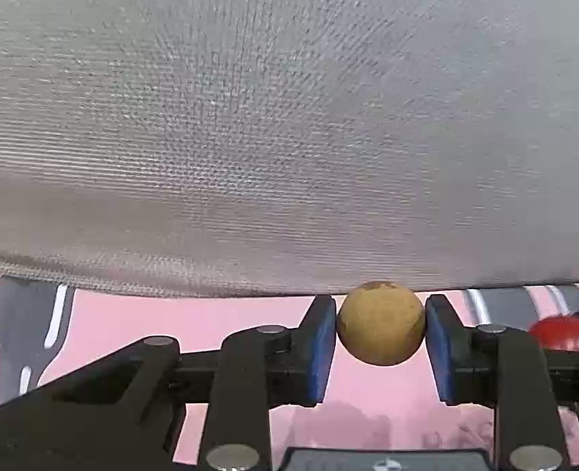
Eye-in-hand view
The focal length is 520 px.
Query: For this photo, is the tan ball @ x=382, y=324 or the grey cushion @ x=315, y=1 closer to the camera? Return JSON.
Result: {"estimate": "tan ball"}
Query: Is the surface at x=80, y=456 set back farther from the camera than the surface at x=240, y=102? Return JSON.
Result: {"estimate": false}
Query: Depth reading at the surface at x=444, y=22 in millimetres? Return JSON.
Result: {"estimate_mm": 168}
